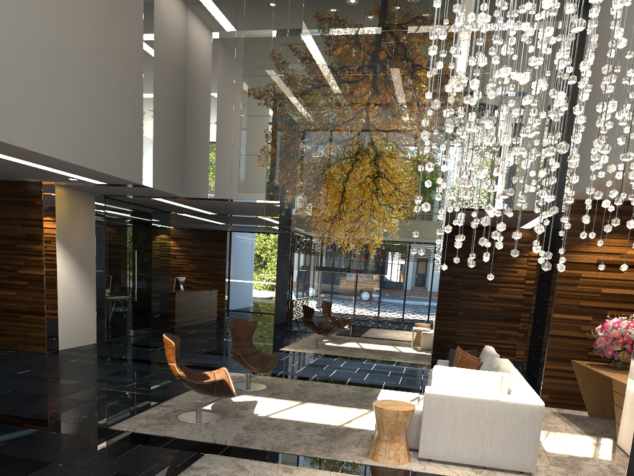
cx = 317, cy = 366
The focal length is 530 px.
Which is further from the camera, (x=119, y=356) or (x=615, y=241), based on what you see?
(x=119, y=356)

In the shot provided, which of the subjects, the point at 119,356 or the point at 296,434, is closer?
the point at 296,434

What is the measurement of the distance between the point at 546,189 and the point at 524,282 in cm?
935

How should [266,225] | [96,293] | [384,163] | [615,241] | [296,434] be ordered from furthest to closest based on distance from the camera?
[96,293]
[266,225]
[384,163]
[615,241]
[296,434]

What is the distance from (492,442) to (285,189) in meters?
5.25

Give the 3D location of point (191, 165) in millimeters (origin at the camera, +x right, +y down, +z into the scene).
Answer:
(-2225, -3538, 9427)

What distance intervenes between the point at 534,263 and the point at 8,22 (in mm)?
9662

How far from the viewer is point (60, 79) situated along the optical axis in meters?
6.33

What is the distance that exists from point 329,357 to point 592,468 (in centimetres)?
512

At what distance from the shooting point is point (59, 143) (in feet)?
21.1

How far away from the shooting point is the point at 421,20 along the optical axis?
741 cm

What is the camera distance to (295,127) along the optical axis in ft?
26.3

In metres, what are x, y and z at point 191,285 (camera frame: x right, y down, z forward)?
(-4.51, -2.91, 19.19)

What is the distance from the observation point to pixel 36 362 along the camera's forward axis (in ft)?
27.2

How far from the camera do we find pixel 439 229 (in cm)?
311

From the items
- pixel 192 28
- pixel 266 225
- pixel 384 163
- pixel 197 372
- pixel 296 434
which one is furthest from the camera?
pixel 192 28

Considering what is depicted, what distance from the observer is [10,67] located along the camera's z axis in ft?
18.4

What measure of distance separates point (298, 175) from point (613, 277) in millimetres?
4649

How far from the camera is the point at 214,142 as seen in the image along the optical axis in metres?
9.27

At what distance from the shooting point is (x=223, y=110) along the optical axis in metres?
9.15

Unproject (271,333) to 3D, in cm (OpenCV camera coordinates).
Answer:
(-116, -83, 1359)

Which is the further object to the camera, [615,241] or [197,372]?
[615,241]

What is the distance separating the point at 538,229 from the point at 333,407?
4.38 m
